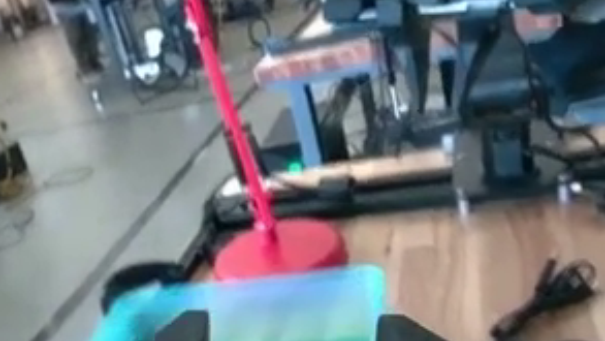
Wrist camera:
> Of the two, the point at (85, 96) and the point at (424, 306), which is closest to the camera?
the point at (424, 306)
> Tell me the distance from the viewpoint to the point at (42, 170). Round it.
4.9 m
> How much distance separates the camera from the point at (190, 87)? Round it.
6.0 m
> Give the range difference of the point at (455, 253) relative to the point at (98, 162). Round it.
-4.1 m
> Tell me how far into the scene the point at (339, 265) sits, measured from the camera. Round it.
0.7 m
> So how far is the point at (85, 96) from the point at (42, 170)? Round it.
1.4 m
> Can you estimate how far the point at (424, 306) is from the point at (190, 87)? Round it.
5.6 m
